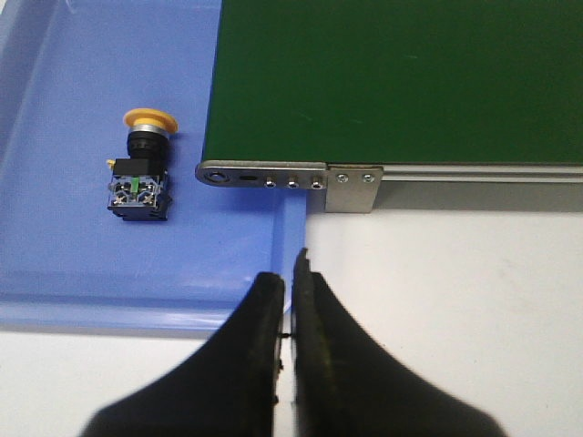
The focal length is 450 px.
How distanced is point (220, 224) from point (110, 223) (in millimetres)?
82

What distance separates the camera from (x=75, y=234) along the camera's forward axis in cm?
33.0

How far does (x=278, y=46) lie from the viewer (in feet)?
0.999

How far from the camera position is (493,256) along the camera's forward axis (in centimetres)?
31.5

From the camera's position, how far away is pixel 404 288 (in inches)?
12.16

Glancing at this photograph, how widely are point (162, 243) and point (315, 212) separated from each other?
0.113 m

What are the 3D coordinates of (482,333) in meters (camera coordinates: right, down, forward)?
(0.124, 0.089, 0.294)

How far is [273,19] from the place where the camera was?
314mm

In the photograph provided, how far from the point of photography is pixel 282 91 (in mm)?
289

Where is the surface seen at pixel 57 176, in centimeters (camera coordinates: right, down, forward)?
(-18.3, -1.7, 35.1)

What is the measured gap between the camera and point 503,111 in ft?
0.891

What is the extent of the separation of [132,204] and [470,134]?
222 millimetres

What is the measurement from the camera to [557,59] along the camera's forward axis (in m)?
0.284

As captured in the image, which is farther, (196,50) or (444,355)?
(196,50)

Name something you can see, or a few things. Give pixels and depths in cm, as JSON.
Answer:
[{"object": "button", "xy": [140, 163], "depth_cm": 31.5}, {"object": "blue tray", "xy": [63, 263], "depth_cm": 32.1}]

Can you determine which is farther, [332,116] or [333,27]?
[333,27]

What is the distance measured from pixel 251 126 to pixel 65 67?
21.9 centimetres

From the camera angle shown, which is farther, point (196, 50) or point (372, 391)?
point (196, 50)
